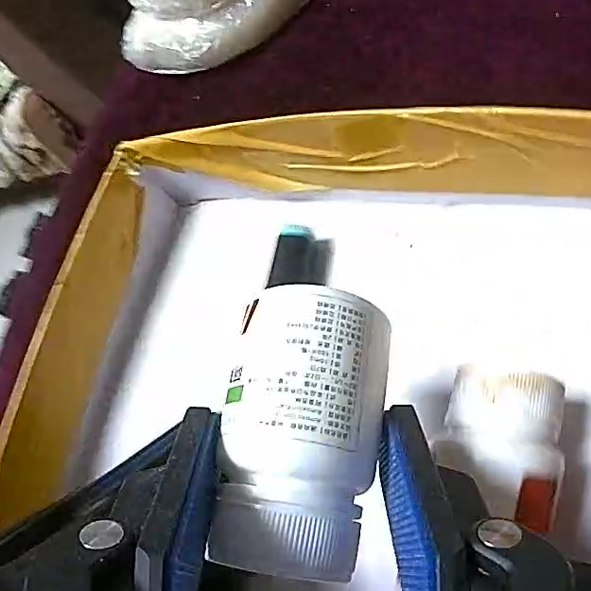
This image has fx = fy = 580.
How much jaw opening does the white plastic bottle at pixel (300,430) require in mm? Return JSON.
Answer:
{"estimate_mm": 29}
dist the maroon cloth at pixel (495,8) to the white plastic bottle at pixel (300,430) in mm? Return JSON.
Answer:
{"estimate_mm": 188}
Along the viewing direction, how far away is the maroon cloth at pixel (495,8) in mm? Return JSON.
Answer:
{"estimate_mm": 203}
